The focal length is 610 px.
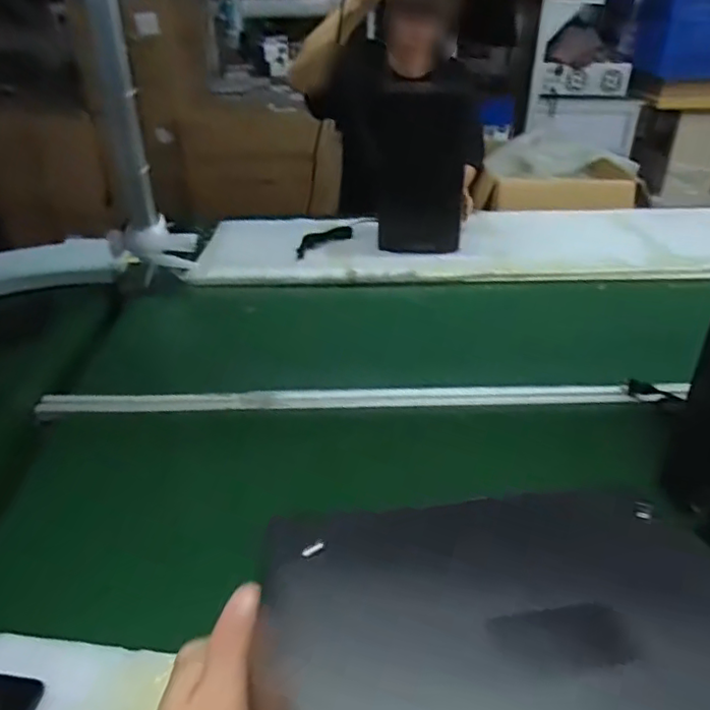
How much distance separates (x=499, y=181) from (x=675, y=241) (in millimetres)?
494

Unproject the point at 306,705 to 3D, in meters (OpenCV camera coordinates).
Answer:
(-0.017, 0.125, 0.218)

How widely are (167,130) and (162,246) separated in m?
1.356

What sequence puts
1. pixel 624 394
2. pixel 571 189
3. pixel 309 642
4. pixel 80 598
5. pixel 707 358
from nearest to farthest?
pixel 309 642 < pixel 707 358 < pixel 80 598 < pixel 624 394 < pixel 571 189

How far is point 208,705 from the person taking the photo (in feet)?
0.864

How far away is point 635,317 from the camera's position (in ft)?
4.007

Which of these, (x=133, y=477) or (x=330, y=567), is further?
(x=133, y=477)

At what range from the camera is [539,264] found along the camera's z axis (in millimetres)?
1380

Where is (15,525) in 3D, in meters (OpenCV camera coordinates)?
(-0.416, 0.209, 0.752)

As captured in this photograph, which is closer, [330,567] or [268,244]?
[330,567]

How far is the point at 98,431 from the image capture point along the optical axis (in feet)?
2.712

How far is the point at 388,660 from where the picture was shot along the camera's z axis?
0.229 meters

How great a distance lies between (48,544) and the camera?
2.540 feet

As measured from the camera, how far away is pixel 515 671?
226 mm

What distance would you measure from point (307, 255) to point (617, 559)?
4.023 feet

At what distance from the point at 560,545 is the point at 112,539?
0.743 m

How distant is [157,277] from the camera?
1.290 meters

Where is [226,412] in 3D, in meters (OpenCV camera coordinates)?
(-0.191, 0.085, 0.913)

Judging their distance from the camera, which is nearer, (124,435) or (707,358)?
(707,358)

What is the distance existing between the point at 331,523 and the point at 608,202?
5.648 feet

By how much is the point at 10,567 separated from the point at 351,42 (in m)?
1.205

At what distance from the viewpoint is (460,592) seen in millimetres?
238

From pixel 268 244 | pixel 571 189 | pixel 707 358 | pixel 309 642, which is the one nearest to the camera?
pixel 309 642
